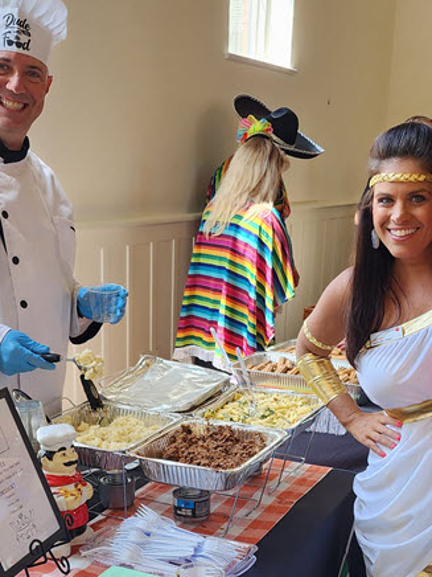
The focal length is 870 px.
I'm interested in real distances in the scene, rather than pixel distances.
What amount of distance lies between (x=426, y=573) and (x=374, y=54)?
209 inches

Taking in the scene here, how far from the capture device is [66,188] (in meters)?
3.15

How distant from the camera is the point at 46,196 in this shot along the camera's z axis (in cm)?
228

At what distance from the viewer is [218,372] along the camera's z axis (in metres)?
2.44

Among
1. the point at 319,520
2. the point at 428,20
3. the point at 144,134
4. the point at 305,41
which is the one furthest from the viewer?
the point at 428,20

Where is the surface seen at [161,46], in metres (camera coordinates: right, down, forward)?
(-0.22, -0.96, 3.75)

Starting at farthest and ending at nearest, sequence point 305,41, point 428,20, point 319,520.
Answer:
1. point 428,20
2. point 305,41
3. point 319,520

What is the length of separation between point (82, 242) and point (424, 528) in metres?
1.81

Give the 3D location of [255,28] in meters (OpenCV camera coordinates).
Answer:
(0.22, -1.41, 5.12)

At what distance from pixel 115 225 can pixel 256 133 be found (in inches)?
31.6

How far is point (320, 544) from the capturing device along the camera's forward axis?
173 centimetres

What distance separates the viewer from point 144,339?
147 inches

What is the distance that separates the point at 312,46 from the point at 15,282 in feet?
12.5

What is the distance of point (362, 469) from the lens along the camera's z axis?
2.20 metres

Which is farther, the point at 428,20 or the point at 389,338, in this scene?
the point at 428,20

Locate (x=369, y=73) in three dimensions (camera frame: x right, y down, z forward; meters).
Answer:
(1.08, -1.48, 6.49)

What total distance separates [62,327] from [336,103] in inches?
161

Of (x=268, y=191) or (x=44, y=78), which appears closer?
(x=44, y=78)

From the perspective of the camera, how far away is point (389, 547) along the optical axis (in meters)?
1.83

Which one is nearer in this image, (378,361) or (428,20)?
(378,361)

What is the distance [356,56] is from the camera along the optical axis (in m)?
6.20

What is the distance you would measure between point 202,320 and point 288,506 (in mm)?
1952

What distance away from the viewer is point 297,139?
158 inches
